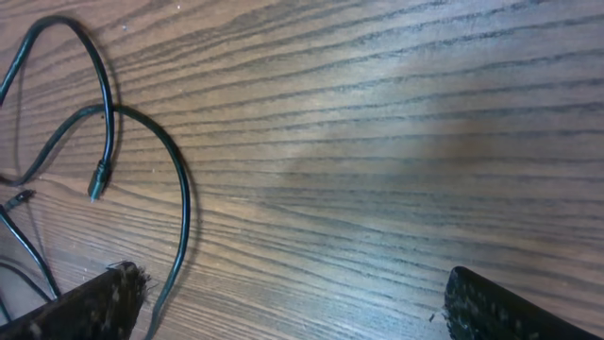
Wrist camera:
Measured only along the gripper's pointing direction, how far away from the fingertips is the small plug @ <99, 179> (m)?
0.125
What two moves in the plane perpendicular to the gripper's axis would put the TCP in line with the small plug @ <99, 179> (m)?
0.146 left, 0.028 down
